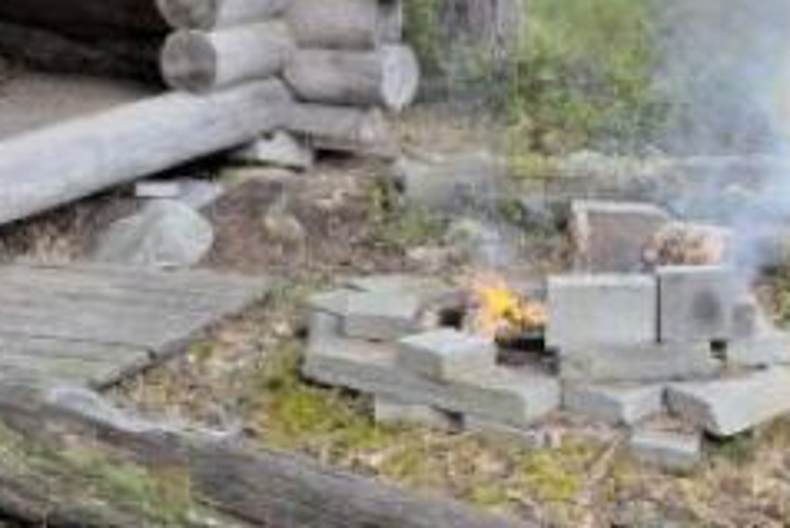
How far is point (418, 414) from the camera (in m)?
5.77
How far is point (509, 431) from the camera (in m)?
5.59
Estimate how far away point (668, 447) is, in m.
5.49
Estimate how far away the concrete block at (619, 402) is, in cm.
572.3
